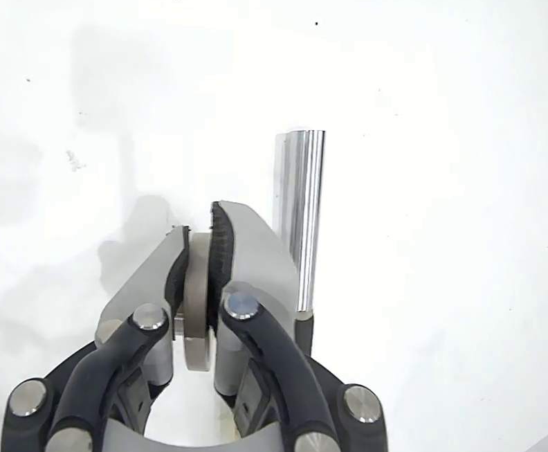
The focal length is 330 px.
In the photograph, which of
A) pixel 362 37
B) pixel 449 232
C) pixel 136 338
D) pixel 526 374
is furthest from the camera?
pixel 526 374

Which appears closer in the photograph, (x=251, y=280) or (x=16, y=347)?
(x=251, y=280)

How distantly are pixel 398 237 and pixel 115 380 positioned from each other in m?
0.17

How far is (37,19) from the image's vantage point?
0.11 metres

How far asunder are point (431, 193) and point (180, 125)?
0.14 meters

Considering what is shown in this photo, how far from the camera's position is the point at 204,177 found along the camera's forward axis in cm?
15.0

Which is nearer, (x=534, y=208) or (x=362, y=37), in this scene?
(x=362, y=37)

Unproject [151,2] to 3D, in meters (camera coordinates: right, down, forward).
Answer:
(-0.050, -0.091, 0.126)

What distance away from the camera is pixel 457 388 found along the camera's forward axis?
0.827 feet

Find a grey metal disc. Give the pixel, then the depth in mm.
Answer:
[199, 304], 97 mm

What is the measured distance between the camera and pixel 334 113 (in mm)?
167

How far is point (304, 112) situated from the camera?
0.528ft

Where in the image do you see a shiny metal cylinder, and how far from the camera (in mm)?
(298,212), 164 mm

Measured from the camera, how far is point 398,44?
0.17 metres

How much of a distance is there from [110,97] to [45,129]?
0.096 ft

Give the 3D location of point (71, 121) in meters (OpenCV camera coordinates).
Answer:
(-0.083, -0.043, 0.123)

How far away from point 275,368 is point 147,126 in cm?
11.1

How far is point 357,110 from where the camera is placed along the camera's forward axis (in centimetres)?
17.1

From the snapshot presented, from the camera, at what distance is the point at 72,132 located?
0.12 meters
